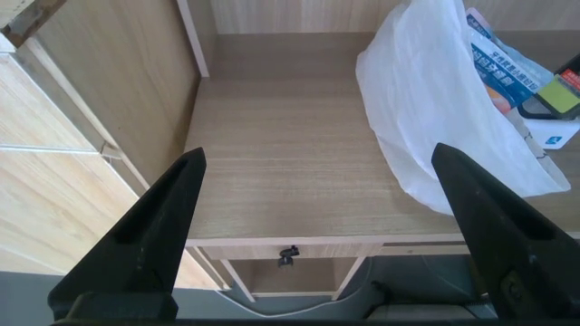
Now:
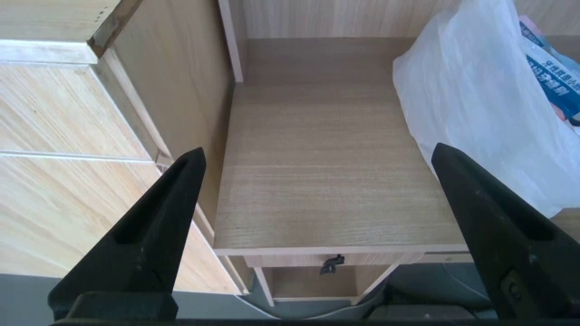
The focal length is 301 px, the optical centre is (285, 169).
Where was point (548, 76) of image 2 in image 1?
[495, 67]
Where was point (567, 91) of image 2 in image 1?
[512, 81]
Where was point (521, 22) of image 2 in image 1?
[470, 14]
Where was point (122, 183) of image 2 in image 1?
[74, 174]
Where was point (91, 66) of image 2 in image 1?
[12, 55]
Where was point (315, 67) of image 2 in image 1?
[282, 62]
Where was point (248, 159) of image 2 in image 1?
[208, 152]
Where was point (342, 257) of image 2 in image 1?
[295, 248]
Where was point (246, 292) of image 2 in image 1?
[226, 287]
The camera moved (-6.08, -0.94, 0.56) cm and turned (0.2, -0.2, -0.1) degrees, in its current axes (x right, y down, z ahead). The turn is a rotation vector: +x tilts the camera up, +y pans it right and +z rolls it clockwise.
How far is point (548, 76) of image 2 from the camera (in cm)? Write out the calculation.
In image 1: (495, 67)
Lens distortion: too large to triangulate
Depth: about 37.0 cm
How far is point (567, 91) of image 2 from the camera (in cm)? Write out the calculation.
In image 1: (512, 81)
Lens distortion: too large to triangulate
Depth: about 36.2 cm
